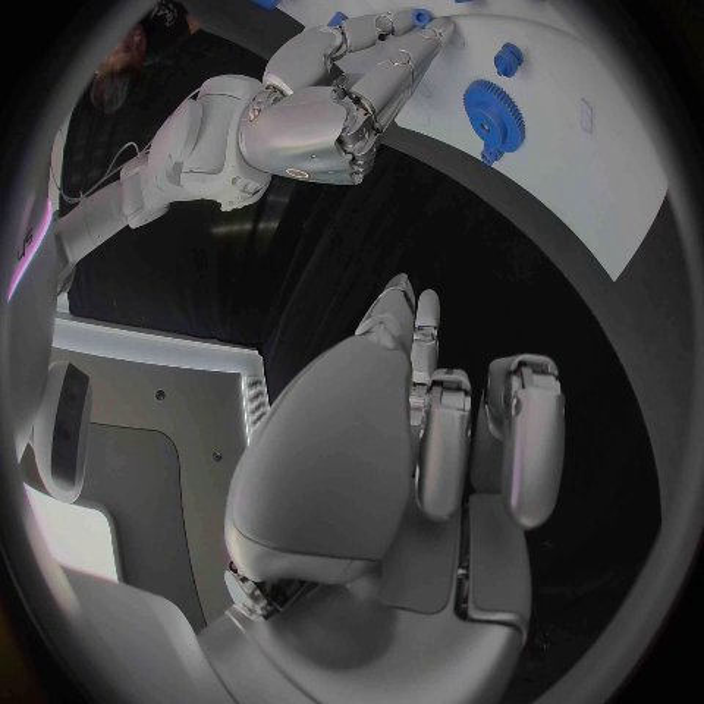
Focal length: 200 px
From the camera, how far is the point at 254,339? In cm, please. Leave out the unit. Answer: 160.5
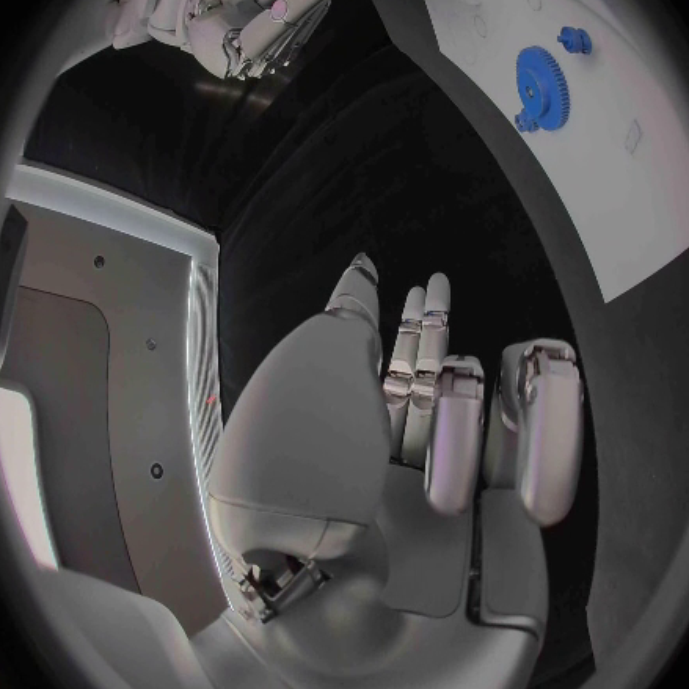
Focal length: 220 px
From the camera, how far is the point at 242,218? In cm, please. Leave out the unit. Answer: 116.7
